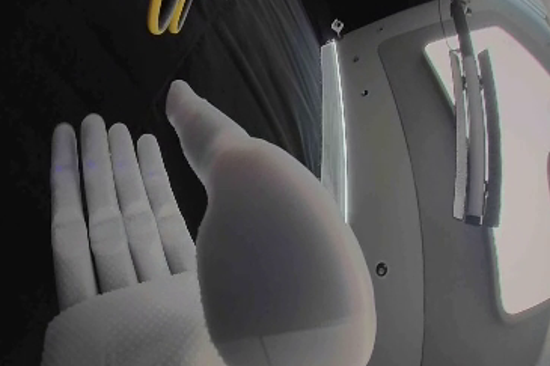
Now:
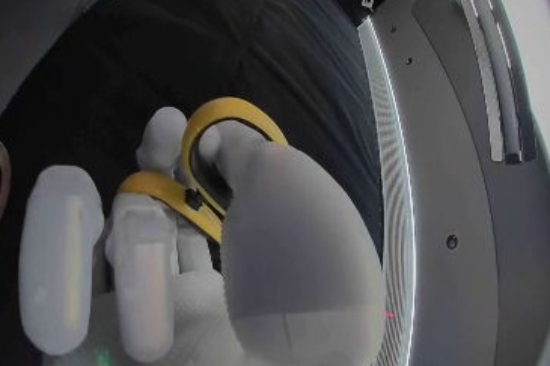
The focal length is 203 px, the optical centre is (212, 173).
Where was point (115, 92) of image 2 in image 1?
[47, 29]
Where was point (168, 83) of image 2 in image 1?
[114, 35]
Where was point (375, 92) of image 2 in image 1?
[327, 112]
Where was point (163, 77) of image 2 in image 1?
[110, 26]
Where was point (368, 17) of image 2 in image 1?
[333, 40]
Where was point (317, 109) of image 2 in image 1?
[271, 112]
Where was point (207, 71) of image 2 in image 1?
[163, 35]
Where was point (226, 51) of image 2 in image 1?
[190, 21]
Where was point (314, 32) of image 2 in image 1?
[282, 35]
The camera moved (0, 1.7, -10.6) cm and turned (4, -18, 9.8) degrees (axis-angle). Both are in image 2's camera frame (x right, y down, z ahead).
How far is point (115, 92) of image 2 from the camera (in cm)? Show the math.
Match in image 1: (47, 29)
Lens distortion: too large to triangulate
Depth by eye ≈ 55.9 cm
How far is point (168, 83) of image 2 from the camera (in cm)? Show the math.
Match in image 1: (114, 35)
Lens distortion: too large to triangulate
Depth by eye ≈ 64.5 cm
